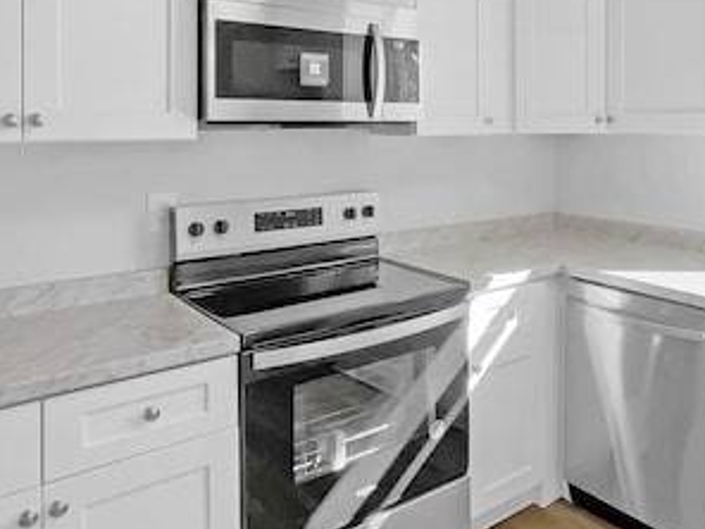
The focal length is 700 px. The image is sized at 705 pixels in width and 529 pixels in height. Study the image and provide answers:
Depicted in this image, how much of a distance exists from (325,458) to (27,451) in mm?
741

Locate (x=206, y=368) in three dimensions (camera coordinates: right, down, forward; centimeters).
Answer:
(-34, 24, 189)

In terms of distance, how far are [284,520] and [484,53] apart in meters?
1.70

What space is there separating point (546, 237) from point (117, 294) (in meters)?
1.82

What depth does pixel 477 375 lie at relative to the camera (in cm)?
243

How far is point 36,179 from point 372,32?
1.06m

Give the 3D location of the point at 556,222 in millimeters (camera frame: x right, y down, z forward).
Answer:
(1026, -206, 3388)

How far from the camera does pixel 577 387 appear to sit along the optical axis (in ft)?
8.46

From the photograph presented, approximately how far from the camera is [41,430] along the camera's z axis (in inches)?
68.2

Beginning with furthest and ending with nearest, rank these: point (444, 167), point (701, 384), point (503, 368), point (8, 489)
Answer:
point (444, 167) → point (503, 368) → point (701, 384) → point (8, 489)

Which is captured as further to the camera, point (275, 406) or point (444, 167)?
point (444, 167)

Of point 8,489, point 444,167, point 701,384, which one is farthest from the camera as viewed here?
point 444,167

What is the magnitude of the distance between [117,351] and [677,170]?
222 centimetres

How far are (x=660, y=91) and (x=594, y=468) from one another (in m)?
1.41

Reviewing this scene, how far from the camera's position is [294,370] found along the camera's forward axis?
1981 mm

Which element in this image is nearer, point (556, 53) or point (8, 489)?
point (8, 489)

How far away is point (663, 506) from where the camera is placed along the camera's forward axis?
2.32m

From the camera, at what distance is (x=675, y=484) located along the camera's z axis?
2.27m

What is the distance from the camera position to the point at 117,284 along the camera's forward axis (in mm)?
2321

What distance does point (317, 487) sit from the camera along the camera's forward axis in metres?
2.11

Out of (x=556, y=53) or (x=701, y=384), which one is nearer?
(x=701, y=384)

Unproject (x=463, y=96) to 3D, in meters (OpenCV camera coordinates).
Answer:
(0.42, -0.64, 2.55)

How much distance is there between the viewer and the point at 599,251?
2.81m
